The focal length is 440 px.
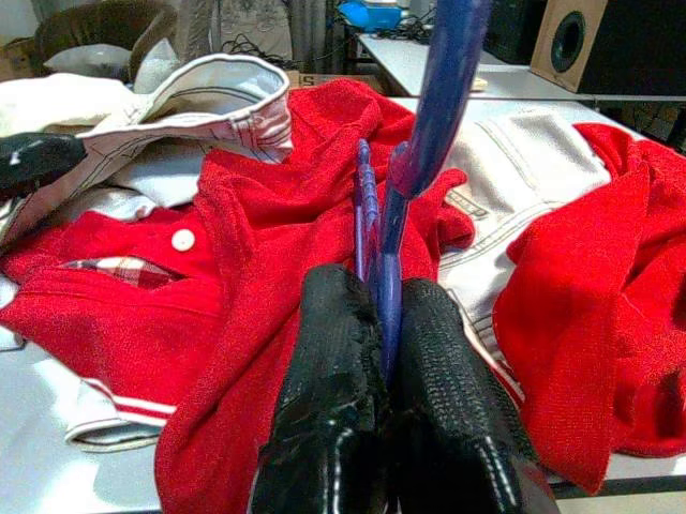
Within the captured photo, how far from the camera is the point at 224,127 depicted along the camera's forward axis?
0.250 metres

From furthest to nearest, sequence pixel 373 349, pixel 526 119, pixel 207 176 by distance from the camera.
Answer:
1. pixel 526 119
2. pixel 207 176
3. pixel 373 349

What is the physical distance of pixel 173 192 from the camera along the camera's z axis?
27.8 centimetres

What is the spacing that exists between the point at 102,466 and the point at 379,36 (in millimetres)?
1295

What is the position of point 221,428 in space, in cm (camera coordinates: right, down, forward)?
(-4.4, 6.3, 15.8)

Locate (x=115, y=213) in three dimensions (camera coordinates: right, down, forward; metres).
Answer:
(-0.142, -0.027, 0.270)

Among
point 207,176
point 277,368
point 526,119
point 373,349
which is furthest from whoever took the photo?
point 526,119

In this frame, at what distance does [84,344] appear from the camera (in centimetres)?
18.7

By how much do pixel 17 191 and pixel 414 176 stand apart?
23.9 centimetres

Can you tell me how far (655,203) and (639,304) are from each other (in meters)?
0.074

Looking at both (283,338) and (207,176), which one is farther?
(207,176)

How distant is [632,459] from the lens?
0.201 m

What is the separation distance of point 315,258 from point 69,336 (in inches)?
4.41

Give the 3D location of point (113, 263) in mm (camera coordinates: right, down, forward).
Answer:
(-109, 4, 207)

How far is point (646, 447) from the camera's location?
198 millimetres

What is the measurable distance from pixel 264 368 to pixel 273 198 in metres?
0.101

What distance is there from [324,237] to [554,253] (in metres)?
0.109

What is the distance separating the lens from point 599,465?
152mm

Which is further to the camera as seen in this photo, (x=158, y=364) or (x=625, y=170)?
(x=625, y=170)

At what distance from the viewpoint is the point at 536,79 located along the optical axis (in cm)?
88.5

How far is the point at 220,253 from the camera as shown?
206mm

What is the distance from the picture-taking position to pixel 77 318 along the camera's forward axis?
18.7 cm

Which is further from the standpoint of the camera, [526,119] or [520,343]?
[526,119]
